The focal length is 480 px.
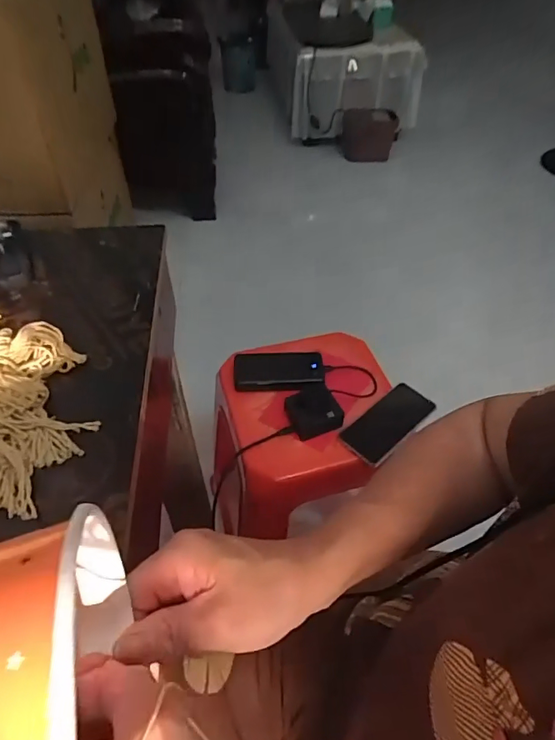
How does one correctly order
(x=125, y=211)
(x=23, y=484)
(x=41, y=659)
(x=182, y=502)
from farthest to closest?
(x=125, y=211)
(x=182, y=502)
(x=23, y=484)
(x=41, y=659)

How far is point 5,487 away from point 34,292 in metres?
0.21

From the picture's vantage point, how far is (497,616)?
0.25m

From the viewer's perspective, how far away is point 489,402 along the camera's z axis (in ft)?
1.30

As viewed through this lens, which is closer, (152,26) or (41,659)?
(41,659)

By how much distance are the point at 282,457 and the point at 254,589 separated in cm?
49.8

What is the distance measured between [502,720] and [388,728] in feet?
0.37

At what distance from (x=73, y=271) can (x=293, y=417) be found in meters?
0.41

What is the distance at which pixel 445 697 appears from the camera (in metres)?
0.26

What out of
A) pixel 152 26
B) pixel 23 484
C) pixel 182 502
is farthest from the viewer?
pixel 152 26

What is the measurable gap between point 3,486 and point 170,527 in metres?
0.68

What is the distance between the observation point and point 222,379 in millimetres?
868

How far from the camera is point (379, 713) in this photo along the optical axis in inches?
12.55

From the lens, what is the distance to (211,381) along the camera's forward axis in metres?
2.08

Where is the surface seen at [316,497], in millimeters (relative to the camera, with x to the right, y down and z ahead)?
(63, 206, 777)

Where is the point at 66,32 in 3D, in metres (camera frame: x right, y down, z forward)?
(-0.464, -0.740, 1.050)

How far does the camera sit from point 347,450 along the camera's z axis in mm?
769

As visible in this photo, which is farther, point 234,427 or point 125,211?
point 125,211

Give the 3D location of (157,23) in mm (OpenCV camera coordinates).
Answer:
(-516, -1493, 2064)

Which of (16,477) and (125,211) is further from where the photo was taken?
(125,211)

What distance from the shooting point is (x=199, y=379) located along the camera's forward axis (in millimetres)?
2033

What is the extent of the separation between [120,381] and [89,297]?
0.11m

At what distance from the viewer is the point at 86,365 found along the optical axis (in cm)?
39.9
